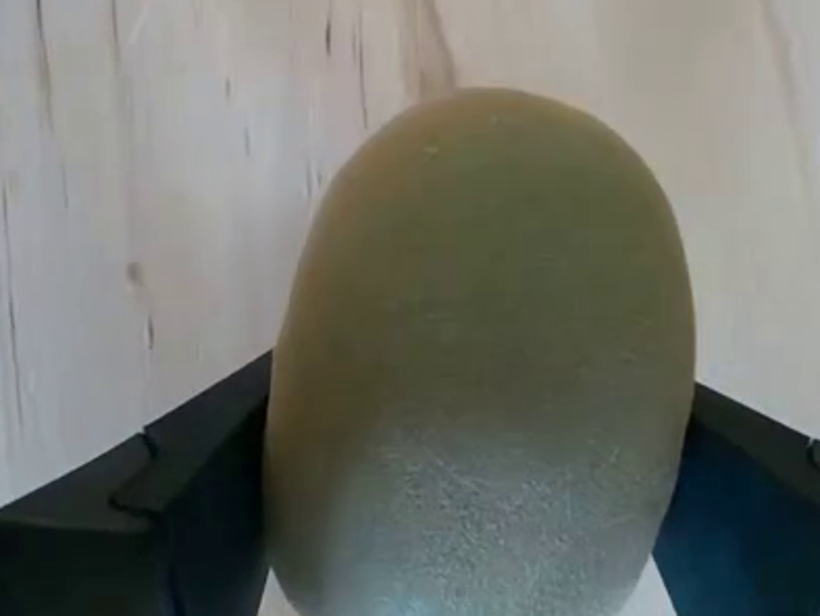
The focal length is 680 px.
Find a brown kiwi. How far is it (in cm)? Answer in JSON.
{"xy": [477, 365], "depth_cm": 7.0}
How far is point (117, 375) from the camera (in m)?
0.124
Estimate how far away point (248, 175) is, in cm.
13.4
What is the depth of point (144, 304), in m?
0.127
